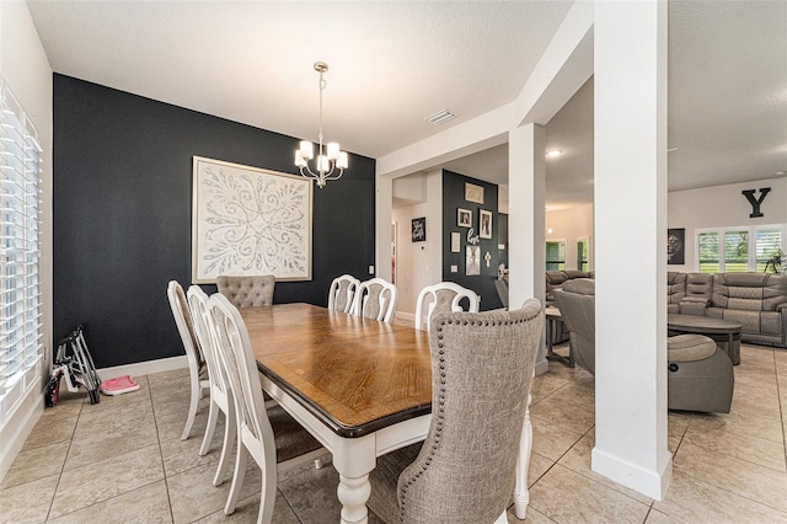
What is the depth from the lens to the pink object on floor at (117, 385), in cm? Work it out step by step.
Edge pixels: (101, 391), (137, 383)
Real size parallel to the image plane ≈ 33.0 cm
Size in the image = sqrt((137 - 101)^2 + (391 - 383)^2) = 37 px
Focal length ≈ 330 px
Depth = focal length * real size / size in the image = 330 * 33.0 / 37 = 294.3 cm
